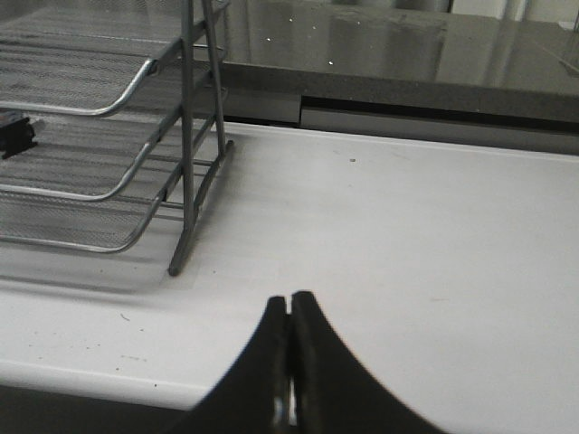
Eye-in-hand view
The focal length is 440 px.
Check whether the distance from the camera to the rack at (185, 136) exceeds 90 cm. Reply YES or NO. NO
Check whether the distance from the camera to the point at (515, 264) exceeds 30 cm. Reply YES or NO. YES
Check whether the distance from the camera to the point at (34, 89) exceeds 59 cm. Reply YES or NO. NO
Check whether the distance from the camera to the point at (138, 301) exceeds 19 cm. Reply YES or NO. YES
